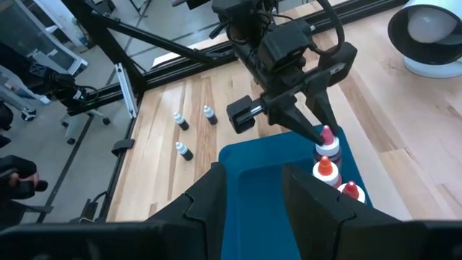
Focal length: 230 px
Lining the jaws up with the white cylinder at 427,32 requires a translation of 28.5 cm to the right and 7.2 cm up.
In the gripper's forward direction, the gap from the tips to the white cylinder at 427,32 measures 28.5 cm.
